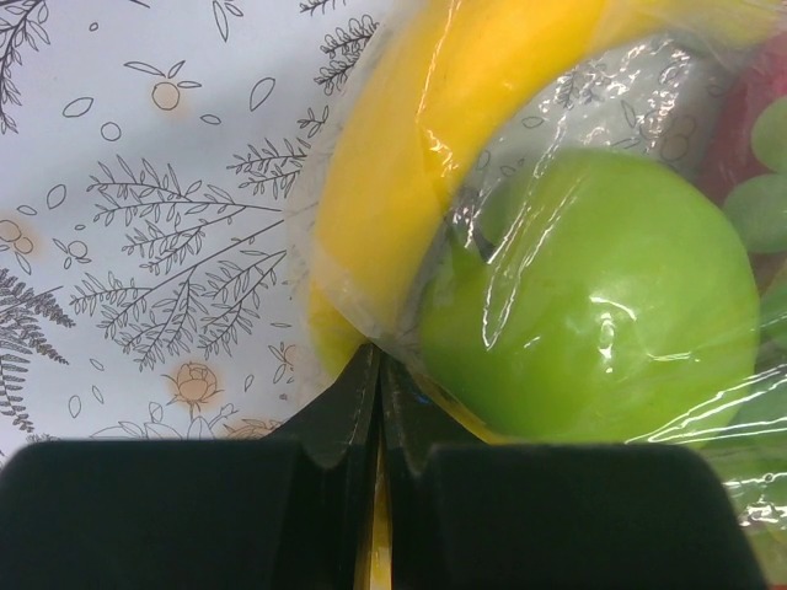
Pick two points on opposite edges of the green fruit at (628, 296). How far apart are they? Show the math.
True size ≈ 9.0 cm
Edges: (424, 296), (756, 296)
Apparent size = 756 − 424 = 332 px
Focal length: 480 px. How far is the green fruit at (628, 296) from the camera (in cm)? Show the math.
Depth = focal length × true size / apparent size = 480 × 9.0 / 332 = 13.0 cm
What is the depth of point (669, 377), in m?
0.129
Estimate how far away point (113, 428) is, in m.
0.205
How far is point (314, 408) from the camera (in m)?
0.093
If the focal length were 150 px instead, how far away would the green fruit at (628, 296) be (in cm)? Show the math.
Depth = focal length × true size / apparent size = 150 × 9.0 / 332 = 4.1 cm
